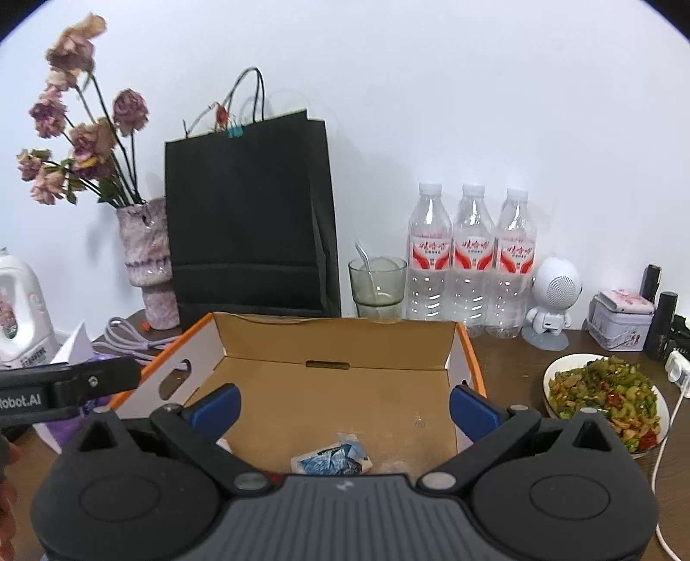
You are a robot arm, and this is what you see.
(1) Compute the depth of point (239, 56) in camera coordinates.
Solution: It's about 40.4 cm away.
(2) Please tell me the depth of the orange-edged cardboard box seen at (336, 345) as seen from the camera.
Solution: Approximately 40.3 cm.
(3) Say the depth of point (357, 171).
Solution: The depth is 45.9 cm.
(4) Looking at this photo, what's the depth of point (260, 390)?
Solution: I'd estimate 37.8 cm.
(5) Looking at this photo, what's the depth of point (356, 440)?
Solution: It's roughly 29.9 cm from the lens.
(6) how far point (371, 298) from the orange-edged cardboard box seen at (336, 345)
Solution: approx 10.3 cm
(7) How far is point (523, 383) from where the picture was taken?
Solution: 35.8 cm from the camera.
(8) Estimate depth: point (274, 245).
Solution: I'd estimate 41.3 cm.
